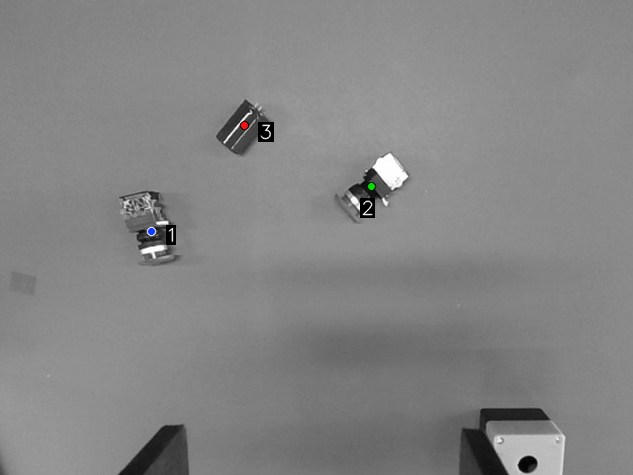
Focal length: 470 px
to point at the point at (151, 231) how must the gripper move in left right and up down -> 21 cm left / 6 cm up
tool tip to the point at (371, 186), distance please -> 36 cm
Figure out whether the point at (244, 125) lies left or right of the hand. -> left
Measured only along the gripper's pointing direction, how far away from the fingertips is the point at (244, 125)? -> 34 cm
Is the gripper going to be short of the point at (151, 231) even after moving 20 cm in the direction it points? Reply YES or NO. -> YES
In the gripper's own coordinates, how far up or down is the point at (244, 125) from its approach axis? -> 17 cm up
